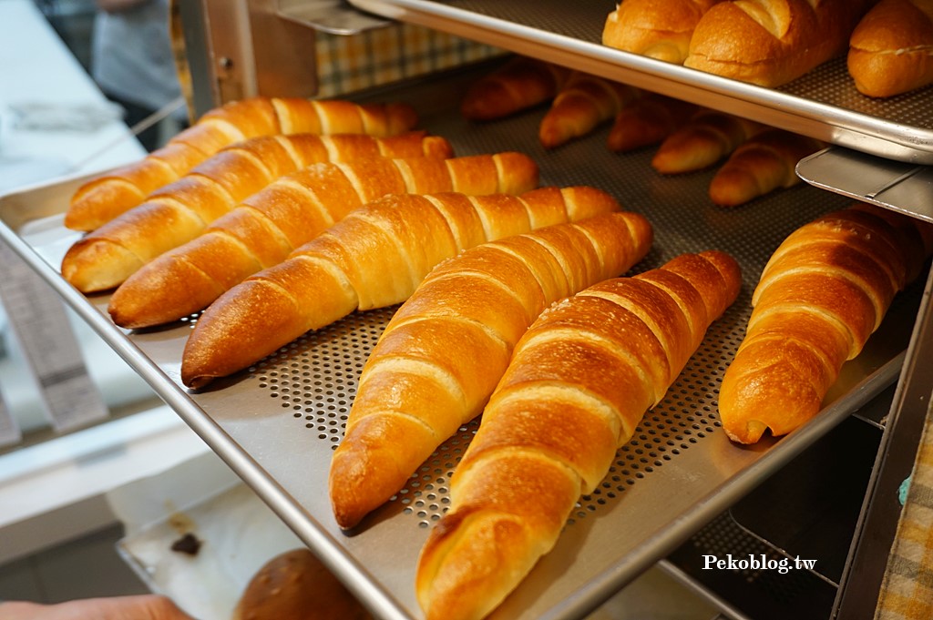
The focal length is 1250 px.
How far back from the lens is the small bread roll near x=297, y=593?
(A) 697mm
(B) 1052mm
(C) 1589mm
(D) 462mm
(A) 697mm
